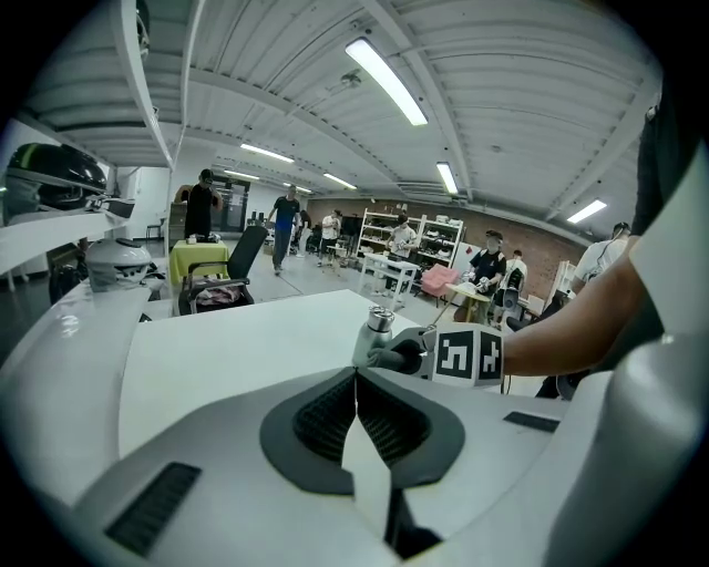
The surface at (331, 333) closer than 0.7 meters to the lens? yes
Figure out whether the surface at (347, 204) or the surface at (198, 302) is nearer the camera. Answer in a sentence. It looks like the surface at (198, 302) is nearer.
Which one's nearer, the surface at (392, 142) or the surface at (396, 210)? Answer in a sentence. The surface at (392, 142) is closer.
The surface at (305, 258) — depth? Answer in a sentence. The surface at (305, 258) sits about 4.97 meters away.
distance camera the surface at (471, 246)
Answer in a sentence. I'd say 3.38 meters.
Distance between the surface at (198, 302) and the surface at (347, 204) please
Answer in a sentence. It comes to 5.18 meters.
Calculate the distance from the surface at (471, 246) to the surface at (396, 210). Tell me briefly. Close to 2.27 meters.
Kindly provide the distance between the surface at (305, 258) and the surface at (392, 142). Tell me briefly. Around 3.78 meters.
